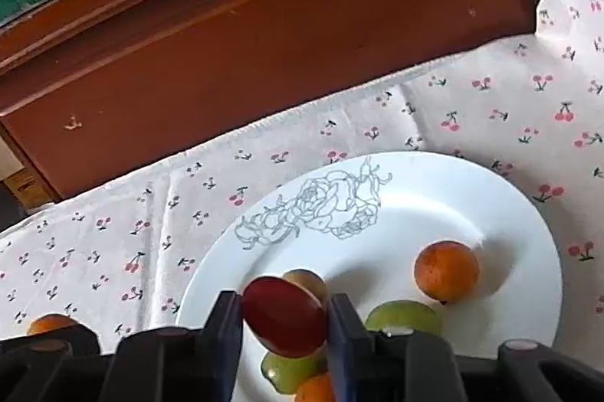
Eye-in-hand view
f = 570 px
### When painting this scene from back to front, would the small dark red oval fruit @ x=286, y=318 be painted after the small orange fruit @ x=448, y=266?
yes

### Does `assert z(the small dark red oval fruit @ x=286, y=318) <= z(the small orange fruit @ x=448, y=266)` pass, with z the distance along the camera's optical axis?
yes

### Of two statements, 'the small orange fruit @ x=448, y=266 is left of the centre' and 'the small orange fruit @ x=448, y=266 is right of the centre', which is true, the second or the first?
the second

